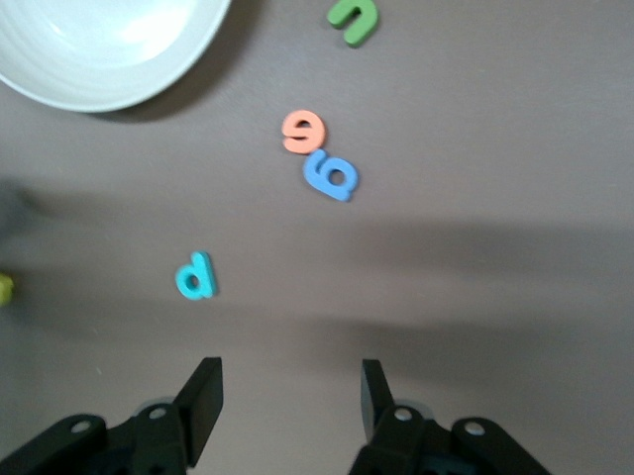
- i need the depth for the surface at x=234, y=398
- 11.3 inches
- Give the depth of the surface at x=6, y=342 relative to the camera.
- 12.0 inches
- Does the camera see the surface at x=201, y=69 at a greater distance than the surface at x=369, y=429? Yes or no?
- Yes
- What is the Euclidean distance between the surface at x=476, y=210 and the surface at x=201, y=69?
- 7.7 inches
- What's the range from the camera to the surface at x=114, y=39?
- 9.6 inches
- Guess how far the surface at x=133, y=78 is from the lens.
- 9.3 inches
